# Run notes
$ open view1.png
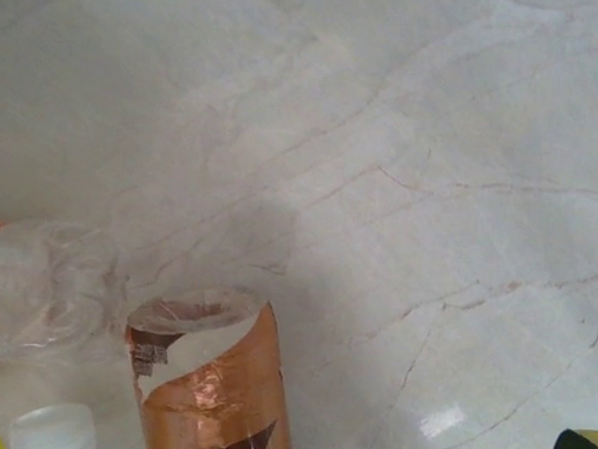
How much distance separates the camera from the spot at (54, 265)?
The spot at (54, 265) sits 0.188 meters from the camera.

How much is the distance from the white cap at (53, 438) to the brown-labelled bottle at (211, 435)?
The segment joining the white cap at (53, 438) and the brown-labelled bottle at (211, 435) has a length of 0.067 meters.

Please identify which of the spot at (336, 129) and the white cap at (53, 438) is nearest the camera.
Between the spot at (336, 129) and the white cap at (53, 438), the lens is nearest to the white cap at (53, 438).

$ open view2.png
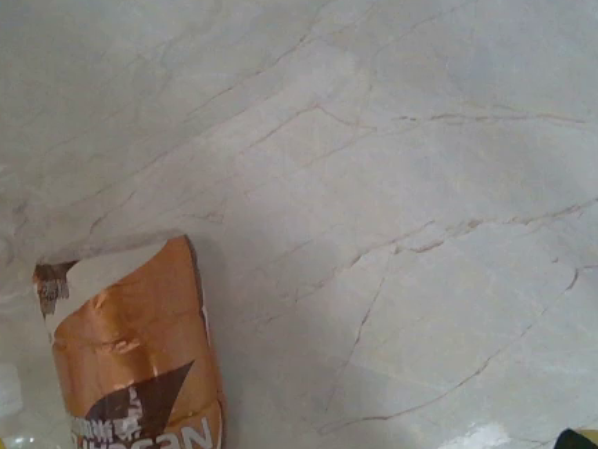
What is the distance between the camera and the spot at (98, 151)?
The estimated depth of the spot at (98, 151) from the camera is 0.234 meters.

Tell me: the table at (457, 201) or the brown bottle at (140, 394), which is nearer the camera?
Of the table at (457, 201) and the brown bottle at (140, 394), the shallower in depth is the brown bottle.

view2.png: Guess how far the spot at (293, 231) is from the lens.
From where the picture was taken, the spot at (293, 231) is about 0.232 meters away.

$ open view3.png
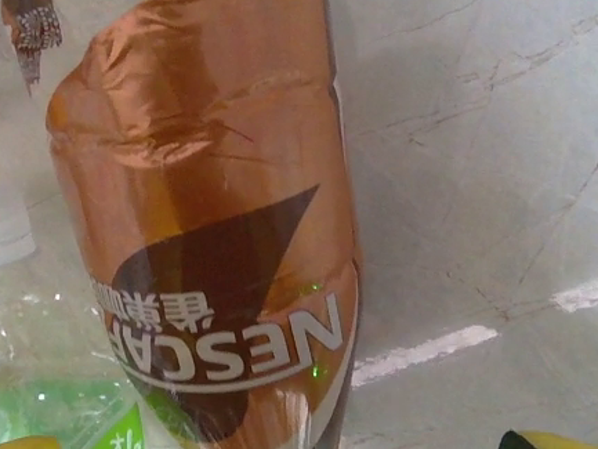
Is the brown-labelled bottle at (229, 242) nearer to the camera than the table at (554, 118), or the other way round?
The nearer to the camera, of the table at (554, 118) and the brown-labelled bottle at (229, 242), is the brown-labelled bottle.

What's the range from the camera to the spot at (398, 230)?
The estimated depth of the spot at (398, 230) from the camera is 0.140 meters.

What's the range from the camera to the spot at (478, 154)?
The depth of the spot at (478, 154) is 0.133 meters.

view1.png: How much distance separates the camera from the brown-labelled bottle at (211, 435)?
Along the camera's viewing axis, the brown-labelled bottle at (211, 435) is 0.183 meters out.

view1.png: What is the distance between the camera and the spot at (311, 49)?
The range from the camera to the spot at (311, 49) is 0.248 meters.

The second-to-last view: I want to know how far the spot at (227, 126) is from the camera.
The estimated depth of the spot at (227, 126) from the camera is 0.235 meters.

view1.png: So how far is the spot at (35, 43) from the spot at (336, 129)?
A string stretched from the spot at (35, 43) to the spot at (336, 129) would measure 0.139 meters.

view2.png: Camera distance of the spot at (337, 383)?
The range from the camera to the spot at (337, 383) is 0.227 meters.

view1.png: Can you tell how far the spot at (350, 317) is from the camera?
The depth of the spot at (350, 317) is 0.248 meters.

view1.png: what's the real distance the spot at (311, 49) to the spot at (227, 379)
The direct distance between the spot at (311, 49) and the spot at (227, 379) works out to 0.150 meters.

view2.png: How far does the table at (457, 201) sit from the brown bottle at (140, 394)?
The brown bottle at (140, 394) and the table at (457, 201) are 0.149 meters apart.

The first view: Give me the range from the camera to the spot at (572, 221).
From the look of it, the spot at (572, 221) is 0.257 meters from the camera.

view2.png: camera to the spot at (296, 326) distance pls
The depth at the spot at (296, 326) is 0.229 meters.

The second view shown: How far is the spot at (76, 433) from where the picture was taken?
The distance from the camera to the spot at (76, 433) is 0.176 meters.

